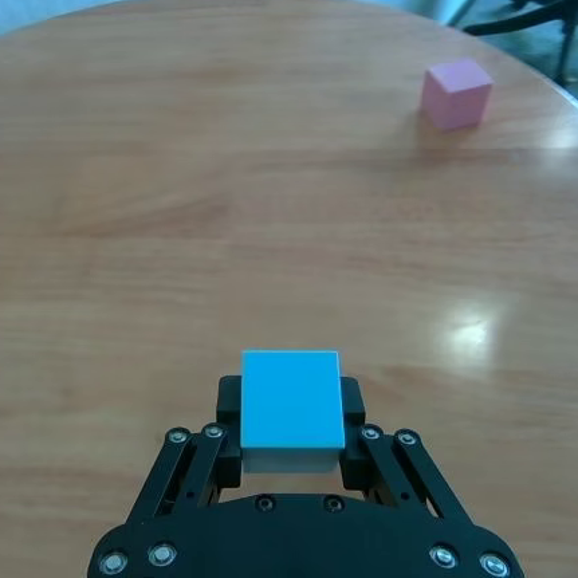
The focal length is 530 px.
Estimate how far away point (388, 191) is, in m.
0.311
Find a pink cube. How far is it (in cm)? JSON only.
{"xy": [456, 87], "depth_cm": 31.7}
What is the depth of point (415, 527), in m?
0.101
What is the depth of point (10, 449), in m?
0.233
